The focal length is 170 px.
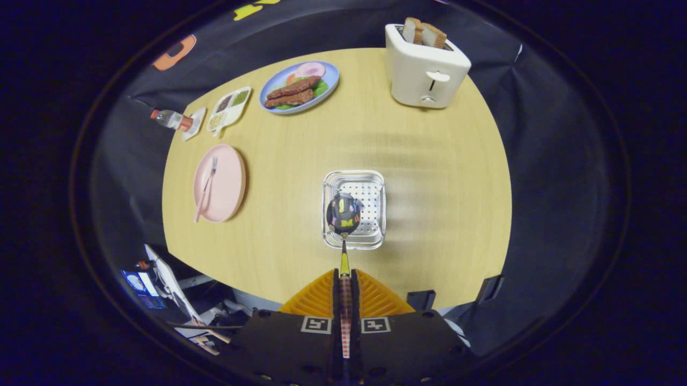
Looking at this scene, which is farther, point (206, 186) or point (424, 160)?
point (206, 186)

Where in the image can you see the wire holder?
(371, 209)

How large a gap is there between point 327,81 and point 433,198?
1.250 feet

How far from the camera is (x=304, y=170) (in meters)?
0.33

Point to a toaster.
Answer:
(426, 67)

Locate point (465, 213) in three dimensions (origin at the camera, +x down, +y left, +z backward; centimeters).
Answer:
(3.7, -23.0, -28.1)

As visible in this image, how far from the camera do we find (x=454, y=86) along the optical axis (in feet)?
0.62

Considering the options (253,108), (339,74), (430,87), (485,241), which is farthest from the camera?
(253,108)

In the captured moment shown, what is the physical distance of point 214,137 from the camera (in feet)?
1.21

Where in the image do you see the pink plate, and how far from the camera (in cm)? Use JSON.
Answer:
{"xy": [226, 185], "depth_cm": 34.5}

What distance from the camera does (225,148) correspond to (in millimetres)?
330

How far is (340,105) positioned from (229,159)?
0.988 ft

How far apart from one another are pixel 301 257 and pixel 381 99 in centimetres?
41.5

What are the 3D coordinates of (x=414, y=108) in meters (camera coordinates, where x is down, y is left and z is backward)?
(-0.219, -0.142, -0.304)

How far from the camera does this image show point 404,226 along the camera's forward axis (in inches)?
11.66

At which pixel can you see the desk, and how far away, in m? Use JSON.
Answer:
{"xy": [429, 203], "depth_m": 0.293}

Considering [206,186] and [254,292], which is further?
[206,186]

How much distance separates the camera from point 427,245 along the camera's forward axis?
0.945 feet

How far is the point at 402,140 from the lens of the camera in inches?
12.03

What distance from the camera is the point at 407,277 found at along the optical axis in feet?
0.94

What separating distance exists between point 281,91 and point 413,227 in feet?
1.41
